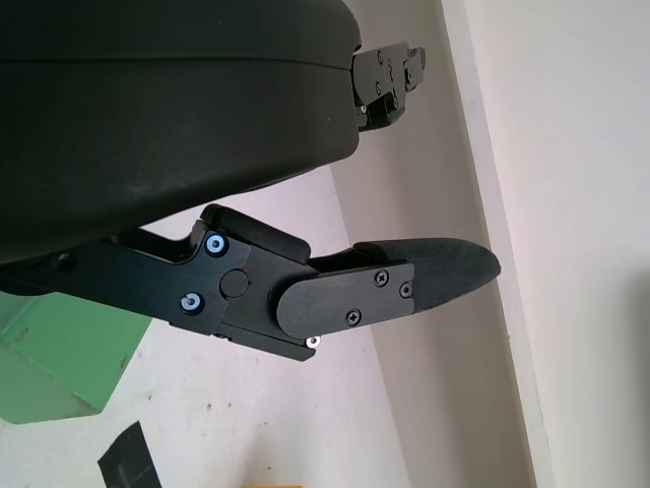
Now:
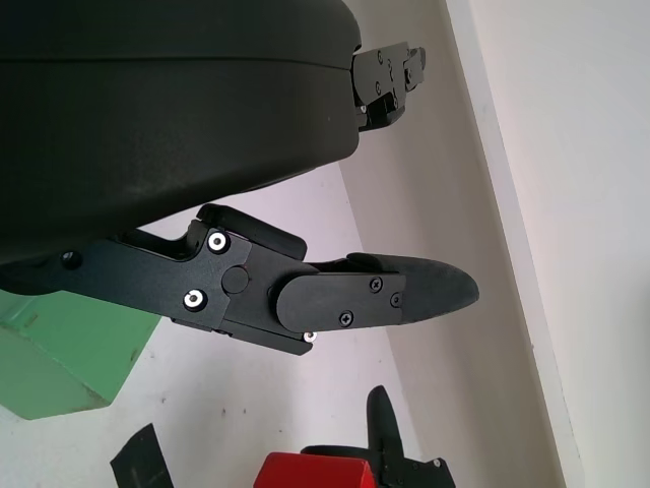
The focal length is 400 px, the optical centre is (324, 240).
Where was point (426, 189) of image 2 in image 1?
[412, 182]
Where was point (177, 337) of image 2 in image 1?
[164, 334]
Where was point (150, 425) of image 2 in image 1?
[137, 423]
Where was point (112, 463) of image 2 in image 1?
[99, 462]
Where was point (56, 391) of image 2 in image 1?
[46, 400]
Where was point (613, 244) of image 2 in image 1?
[590, 242]
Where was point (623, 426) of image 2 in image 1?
[589, 413]
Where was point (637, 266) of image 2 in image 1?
[611, 264]
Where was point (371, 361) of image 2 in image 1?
[353, 350]
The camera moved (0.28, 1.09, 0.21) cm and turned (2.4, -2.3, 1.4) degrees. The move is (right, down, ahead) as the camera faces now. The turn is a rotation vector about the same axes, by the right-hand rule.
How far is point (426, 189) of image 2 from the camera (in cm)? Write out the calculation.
Same point in image 1: (412, 182)
Lens distortion: small
Corrected for the turn = (412, 182) rotated by (-2.4, 2.3, -1.4) degrees = (427, 196)
Parallax in y = 196 - 189 = 7 px, too small to triangulate
Depth by eye ≈ 61.5 cm
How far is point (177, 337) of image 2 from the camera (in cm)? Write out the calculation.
Same point in image 1: (164, 334)
Lens distortion: small
Corrected for the turn = (164, 334) rotated by (-2.4, 2.3, -1.4) degrees = (183, 354)
Parallax in y = 354 - 337 = 17 px
Pixels from centre = 354 - 240 = 114 px
Depth = (focal length * move down - pixels from centre * move ahead) / parallax = (400 * 1.09 - 114 * 0.21) / 17 = (436 - 23.94) / 17 = 412.06 / 17 = 24.2 cm
